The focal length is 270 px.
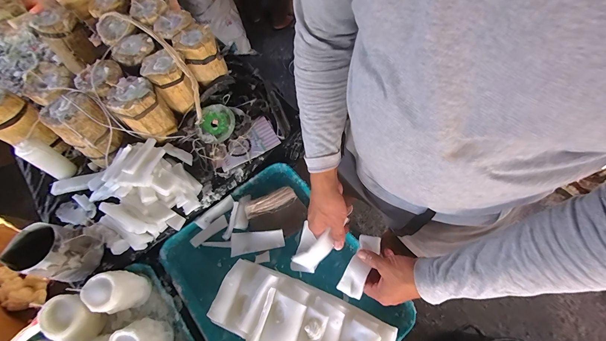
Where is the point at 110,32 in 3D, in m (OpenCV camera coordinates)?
(-0.436, -0.313, 0.606)

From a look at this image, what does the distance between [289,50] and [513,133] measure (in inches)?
66.27

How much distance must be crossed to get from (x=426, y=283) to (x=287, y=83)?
145.7cm

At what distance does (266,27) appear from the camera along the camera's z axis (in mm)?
2011

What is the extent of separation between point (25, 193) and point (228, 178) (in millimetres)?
1740

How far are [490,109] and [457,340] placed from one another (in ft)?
3.431

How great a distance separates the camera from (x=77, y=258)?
1.554 feet

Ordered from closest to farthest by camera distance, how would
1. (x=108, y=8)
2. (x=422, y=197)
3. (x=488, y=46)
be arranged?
(x=488, y=46)
(x=422, y=197)
(x=108, y=8)

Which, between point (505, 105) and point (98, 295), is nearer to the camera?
point (505, 105)

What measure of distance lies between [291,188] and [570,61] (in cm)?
50.7

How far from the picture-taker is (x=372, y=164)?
356 mm

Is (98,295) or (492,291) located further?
(98,295)

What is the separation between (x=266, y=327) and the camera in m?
0.472

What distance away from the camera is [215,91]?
64.5 centimetres

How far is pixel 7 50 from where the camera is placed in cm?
81.1

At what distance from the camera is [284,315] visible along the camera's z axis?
480mm

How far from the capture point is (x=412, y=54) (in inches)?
8.60

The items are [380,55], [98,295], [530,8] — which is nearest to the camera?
[530,8]

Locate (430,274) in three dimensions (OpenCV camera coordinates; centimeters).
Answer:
(18.1, 14.7, 38.0)

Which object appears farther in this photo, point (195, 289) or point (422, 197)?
point (195, 289)

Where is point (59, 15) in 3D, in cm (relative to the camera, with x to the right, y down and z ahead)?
(-58.1, -36.9, 63.8)

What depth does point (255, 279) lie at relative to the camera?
515 millimetres

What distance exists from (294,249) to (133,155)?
40.1 cm
